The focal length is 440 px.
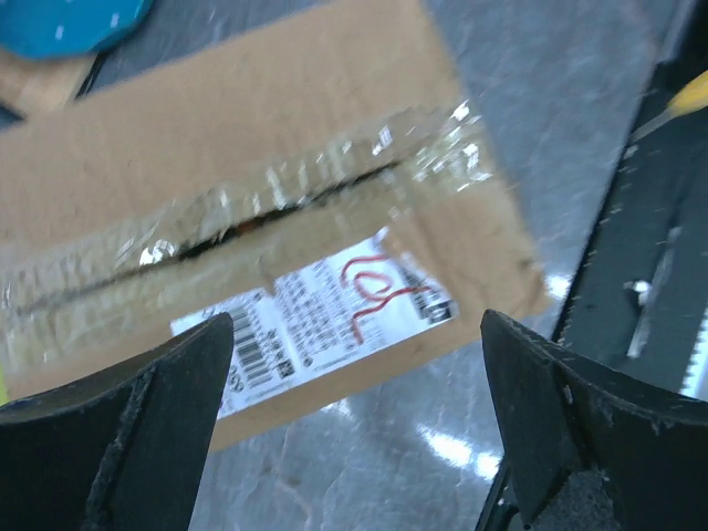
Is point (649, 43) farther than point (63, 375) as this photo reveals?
Yes

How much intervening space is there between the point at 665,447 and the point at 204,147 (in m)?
0.212

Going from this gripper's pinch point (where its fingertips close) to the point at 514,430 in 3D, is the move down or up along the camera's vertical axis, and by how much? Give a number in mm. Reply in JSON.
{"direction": "down", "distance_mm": 25}

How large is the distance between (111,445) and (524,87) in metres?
0.442

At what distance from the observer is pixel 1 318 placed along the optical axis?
20.5 centimetres

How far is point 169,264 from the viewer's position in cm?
20.9

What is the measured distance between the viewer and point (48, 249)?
0.207m

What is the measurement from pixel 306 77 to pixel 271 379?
0.150 metres

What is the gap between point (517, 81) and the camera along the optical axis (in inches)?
16.31

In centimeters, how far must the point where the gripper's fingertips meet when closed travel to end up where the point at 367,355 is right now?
6.0

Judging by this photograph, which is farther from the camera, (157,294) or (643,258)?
(643,258)

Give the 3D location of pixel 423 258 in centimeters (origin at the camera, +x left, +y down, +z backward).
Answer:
(-3.0, -0.4, -20.9)

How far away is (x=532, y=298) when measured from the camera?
8.15 inches

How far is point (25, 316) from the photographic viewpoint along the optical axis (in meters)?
0.205

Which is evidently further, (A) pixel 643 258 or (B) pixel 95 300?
(A) pixel 643 258

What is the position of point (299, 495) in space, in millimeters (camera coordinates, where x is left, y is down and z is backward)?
(53, 198, -374)

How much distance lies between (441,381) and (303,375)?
8.36 inches

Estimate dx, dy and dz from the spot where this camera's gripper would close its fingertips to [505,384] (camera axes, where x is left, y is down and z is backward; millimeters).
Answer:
(-43, 15, 26)

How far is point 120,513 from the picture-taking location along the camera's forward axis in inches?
3.18

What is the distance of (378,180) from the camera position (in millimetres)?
213

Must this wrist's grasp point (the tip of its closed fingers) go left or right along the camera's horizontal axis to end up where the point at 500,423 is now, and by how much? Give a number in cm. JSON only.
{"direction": "right", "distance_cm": 4.3}

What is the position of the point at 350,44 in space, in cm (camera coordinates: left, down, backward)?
(0.5, -11.3, -22.0)

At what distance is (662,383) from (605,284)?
9.8 centimetres

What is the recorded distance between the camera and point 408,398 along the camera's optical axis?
38.3 centimetres

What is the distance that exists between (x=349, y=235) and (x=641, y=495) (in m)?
0.161
